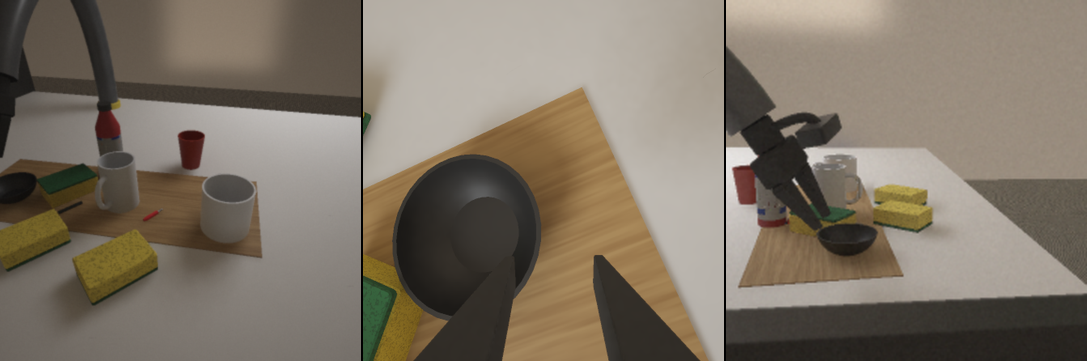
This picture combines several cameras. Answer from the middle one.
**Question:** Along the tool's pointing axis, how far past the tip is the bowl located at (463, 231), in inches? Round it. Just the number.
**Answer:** 3

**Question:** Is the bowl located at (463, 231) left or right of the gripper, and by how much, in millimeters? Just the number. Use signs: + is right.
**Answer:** -64

